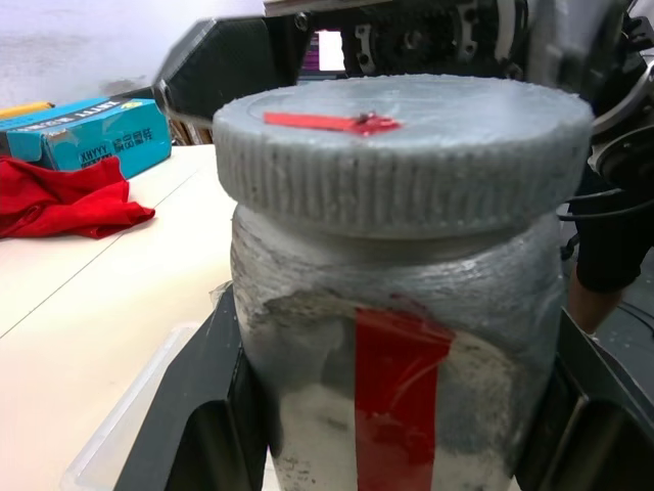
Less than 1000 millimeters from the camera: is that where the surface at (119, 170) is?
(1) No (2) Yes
2
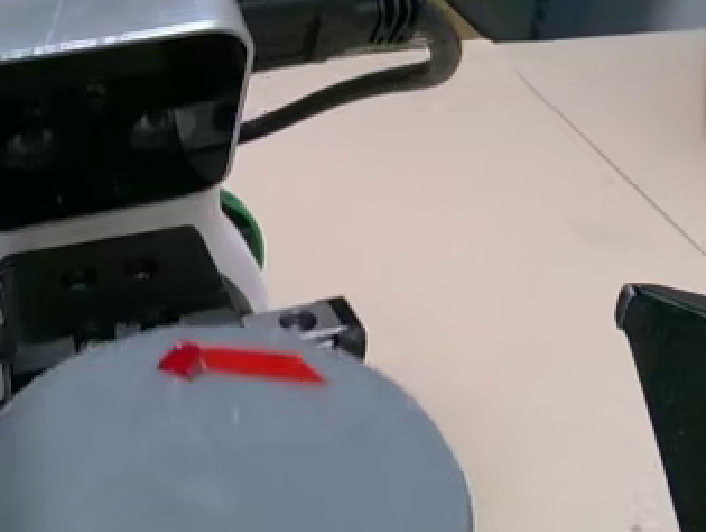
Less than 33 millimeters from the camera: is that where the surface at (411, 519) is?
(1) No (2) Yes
1
